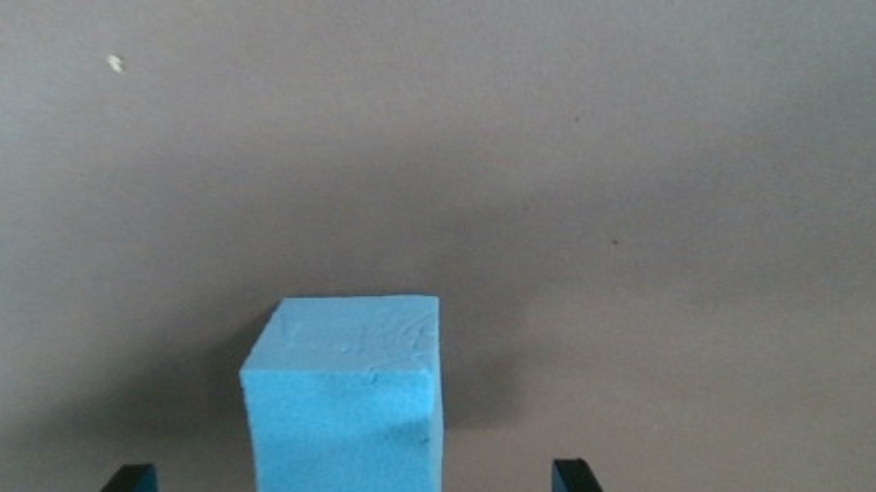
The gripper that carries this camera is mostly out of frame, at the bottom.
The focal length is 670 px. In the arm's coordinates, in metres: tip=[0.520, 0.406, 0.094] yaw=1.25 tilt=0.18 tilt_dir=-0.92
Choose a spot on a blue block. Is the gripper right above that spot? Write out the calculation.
Blue block: at (350, 420)
Spot straight below the gripper: (369, 422)
Offset right in the image ≈ -0.005 m
Offset up in the image ≈ 0.000 m
Image right, in the arm's axes = (cos(yaw), sin(yaw)) = (cos(1.25), sin(1.25)) = (0.315, 0.949)
Image up, in the arm's axes = (-sin(yaw), cos(yaw)) = (-0.949, 0.315)
Move = offset right × image right + offset up × image up = -0.005 × (0.315, 0.949) + 0.000 × (-0.949, 0.315) = (-0.002, -0.005) m
New position = tip + move = (0.520, 0.406) + (-0.002, -0.005) = (0.518, 0.401) m
Distance to move = √((-0.002)² + (-0.005)²) = 0.005 m
Lined up (within 0.02 m)? 0.005 < 0.02, so yes
